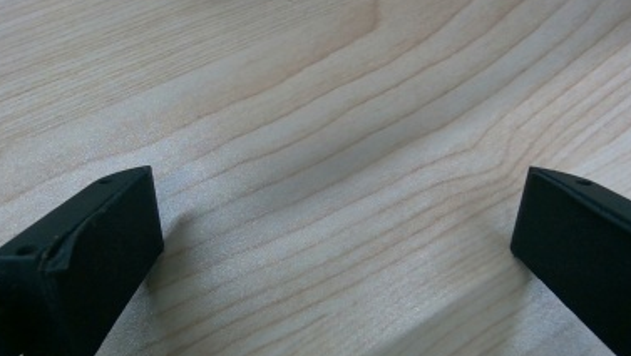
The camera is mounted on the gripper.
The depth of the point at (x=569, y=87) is 162 millimeters.
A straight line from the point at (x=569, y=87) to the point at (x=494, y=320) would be 110 millimeters long.
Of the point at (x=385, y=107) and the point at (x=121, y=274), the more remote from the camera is the point at (x=385, y=107).
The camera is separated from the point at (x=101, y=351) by 110 millimeters.
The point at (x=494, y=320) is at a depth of 120 millimeters.
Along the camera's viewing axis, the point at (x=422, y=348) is 115 millimeters out.
